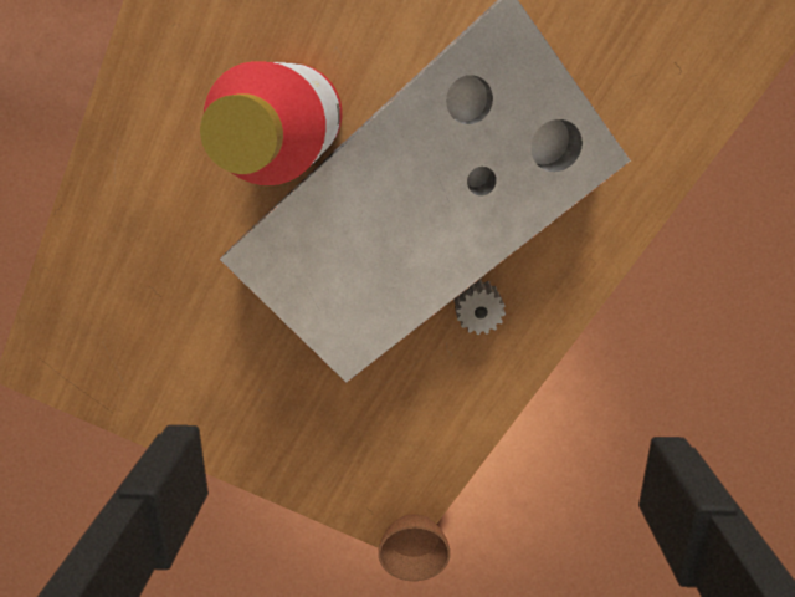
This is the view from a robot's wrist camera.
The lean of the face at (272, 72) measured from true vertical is 27 degrees.
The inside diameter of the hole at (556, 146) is 28 millimeters.
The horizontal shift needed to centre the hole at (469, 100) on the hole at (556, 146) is 55 millimeters.
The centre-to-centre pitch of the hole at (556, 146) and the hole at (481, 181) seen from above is 45 millimeters.
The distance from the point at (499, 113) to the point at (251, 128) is 145 millimeters.
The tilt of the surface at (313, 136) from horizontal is 63 degrees.
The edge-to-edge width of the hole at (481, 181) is 17 millimeters.
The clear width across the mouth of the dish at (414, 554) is 54 millimeters.
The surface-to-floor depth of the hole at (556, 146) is 27 millimeters.
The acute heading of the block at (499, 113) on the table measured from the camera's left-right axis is 41 degrees.
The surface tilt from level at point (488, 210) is 0 degrees.
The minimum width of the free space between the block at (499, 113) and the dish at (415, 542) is 149 millimeters.
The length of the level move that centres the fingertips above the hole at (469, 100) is 68 millimeters.
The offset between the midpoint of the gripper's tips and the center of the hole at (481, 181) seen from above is 45 millimeters.
